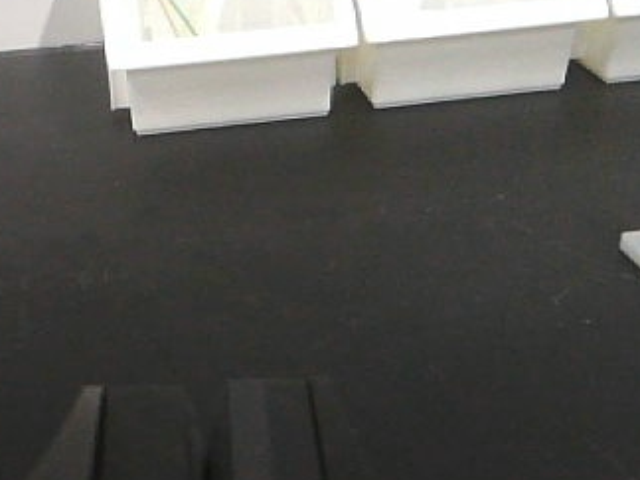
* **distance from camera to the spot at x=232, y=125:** 62 centimetres
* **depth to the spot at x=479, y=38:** 62 centimetres
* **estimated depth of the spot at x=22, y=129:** 62 centimetres
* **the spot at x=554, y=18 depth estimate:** 61 centimetres
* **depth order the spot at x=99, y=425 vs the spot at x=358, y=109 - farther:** the spot at x=358, y=109
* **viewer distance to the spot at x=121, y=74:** 62 centimetres
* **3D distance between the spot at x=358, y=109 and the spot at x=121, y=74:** 16 centimetres
